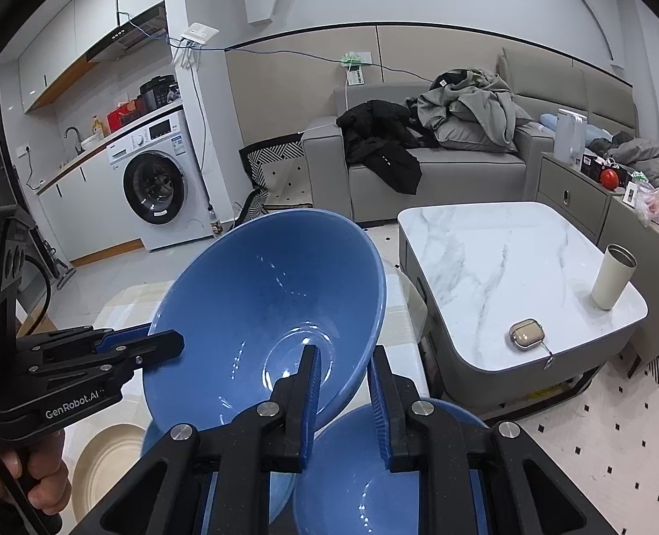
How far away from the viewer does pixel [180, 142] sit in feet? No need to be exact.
Approx. 5ft
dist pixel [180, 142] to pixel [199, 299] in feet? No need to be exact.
Approx. 6ft
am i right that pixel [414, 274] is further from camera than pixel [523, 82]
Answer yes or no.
No
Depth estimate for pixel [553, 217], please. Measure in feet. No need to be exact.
Approx. 3ft
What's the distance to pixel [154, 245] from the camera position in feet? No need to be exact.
Approx. 6ft
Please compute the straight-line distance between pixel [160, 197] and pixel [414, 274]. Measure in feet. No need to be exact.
Approx. 6ft
